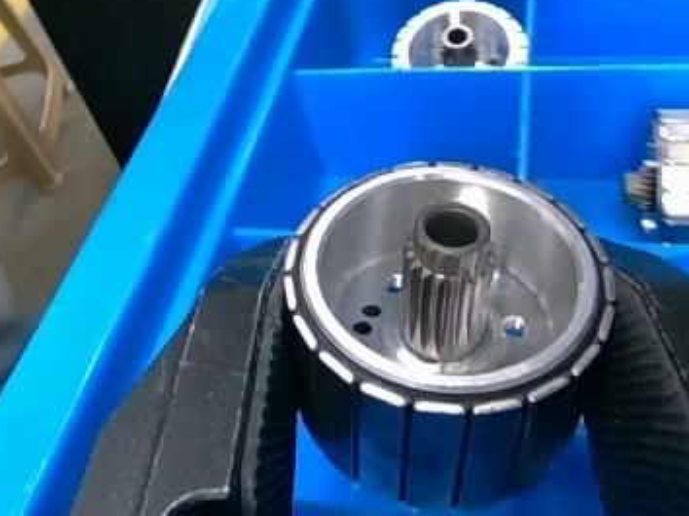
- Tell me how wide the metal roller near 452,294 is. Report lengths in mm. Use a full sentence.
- Measured across, the metal roller near 452,294 comes to 32 millimetres.
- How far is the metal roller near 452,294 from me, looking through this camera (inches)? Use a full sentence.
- The metal roller near 452,294 appears at a camera distance of 3.0 inches.
